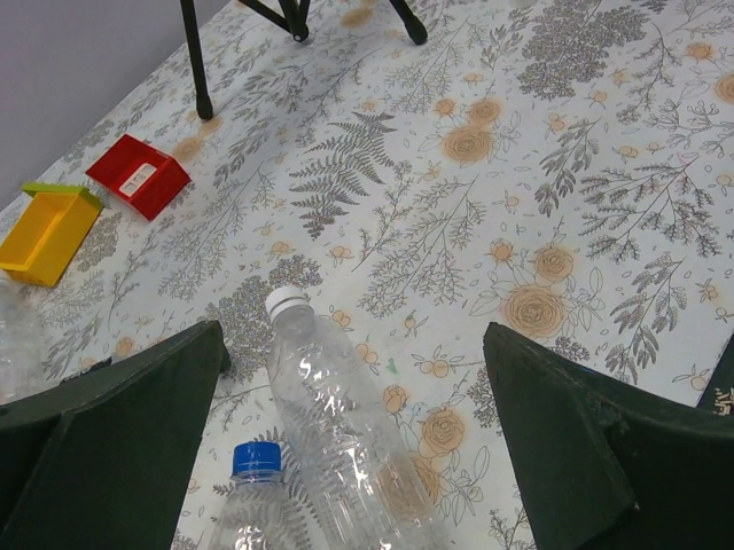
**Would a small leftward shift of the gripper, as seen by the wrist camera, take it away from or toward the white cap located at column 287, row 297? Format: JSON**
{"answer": "toward"}

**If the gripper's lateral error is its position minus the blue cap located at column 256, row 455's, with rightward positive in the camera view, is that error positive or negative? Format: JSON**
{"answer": "positive"}

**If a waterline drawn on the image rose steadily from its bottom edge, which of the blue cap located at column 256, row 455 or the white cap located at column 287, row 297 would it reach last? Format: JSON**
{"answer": "the white cap"}

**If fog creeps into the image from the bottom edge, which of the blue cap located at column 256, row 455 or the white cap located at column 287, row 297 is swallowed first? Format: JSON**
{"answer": "the blue cap"}

